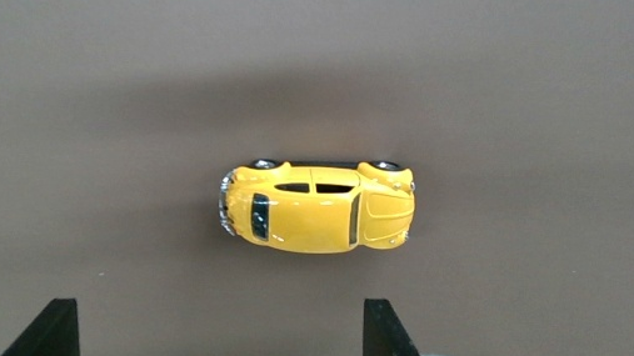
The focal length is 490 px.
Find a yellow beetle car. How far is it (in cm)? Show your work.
Location: (291, 206)
Edge pixels: (316, 253), (317, 163)
Span in pixels = √((317 − 316)² + (253 − 163)²) = 90 px
Actual span ≈ 4.9 cm
Depth = focal length × actual span / span in pixels = 490 × 4.9 / 90 = 26.7 cm
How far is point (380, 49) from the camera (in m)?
0.264
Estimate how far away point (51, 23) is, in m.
0.266
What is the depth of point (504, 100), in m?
0.268
